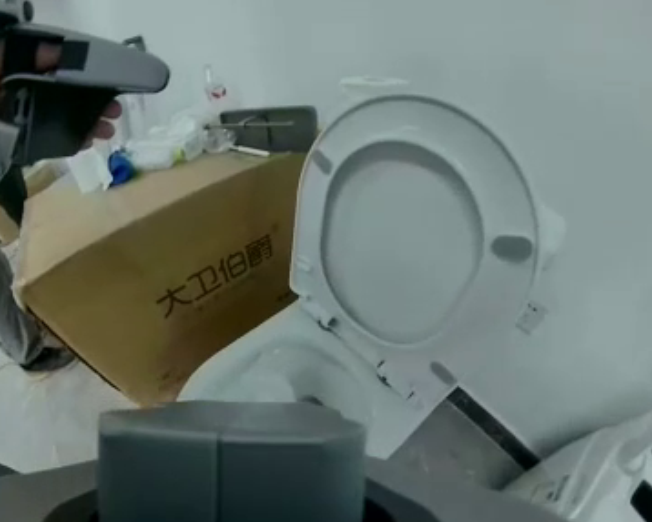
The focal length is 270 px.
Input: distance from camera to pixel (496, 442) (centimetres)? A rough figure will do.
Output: Approximately 75 cm.
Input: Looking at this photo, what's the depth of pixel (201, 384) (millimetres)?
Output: Approximately 452 mm.
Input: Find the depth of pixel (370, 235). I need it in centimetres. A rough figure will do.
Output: Approximately 42 cm.
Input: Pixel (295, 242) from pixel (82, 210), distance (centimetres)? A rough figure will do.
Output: Approximately 51 cm.
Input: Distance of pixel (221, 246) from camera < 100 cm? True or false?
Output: True.
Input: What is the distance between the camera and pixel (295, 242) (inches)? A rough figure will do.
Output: Approximately 20 in.
